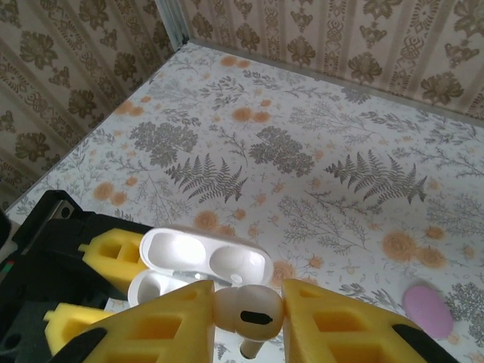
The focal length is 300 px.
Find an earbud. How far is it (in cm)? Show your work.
Pixel: (249, 310)
Edge pixels: (227, 288), (271, 337)
Size in pixels = sqrt((271 - 227)^2 + (337 - 288)^2) = 66 px
Physical size: about 1.8 cm
Depth = focal length * physical size / size in pixels = 300 * 1.8 / 66 = 8.2 cm
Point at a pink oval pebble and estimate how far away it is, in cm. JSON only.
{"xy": [426, 309], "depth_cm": 35.0}
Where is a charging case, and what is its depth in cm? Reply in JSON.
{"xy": [170, 249], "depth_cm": 13.0}
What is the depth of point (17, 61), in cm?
54.1
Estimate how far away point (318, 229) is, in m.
0.449
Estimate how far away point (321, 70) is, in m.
0.654
